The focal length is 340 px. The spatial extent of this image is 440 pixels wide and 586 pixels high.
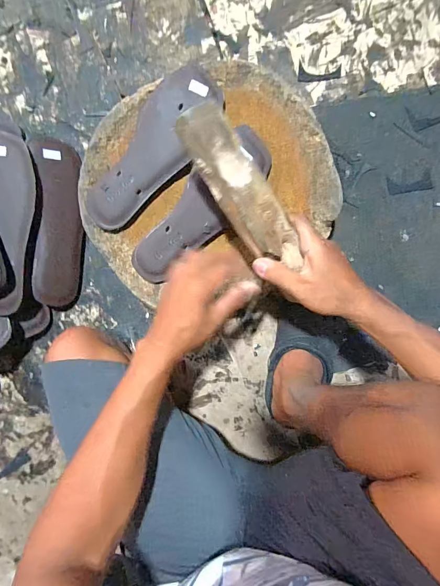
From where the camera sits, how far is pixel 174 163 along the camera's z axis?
473 millimetres

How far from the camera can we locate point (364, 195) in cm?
55.5

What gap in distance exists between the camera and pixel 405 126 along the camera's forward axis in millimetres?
536

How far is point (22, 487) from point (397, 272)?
2.434 ft

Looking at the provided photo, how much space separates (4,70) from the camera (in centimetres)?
55.1

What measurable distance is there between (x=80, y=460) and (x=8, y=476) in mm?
390

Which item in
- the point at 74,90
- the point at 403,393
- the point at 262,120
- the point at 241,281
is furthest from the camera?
the point at 74,90

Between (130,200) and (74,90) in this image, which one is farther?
(74,90)

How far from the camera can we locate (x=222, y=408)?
1.970 ft

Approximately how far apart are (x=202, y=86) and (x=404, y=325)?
0.390 metres

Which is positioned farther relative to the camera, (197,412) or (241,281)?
(197,412)

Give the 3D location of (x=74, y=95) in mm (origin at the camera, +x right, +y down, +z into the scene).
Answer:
(-233, -316, 545)

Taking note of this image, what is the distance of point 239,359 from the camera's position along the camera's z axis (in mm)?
593

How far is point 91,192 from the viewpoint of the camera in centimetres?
48.3

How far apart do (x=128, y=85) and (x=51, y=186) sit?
205mm

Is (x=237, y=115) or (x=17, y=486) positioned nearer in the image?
(x=237, y=115)

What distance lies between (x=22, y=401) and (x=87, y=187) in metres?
0.384

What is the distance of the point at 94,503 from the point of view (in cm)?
31.4

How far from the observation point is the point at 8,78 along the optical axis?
0.551 m

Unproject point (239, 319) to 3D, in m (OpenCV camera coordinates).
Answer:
(0.033, 0.047, 0.591)

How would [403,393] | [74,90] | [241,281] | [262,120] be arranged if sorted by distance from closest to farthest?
[403,393], [241,281], [262,120], [74,90]

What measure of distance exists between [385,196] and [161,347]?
0.430 meters

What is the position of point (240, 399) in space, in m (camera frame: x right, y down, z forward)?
(0.035, 0.187, 0.599)
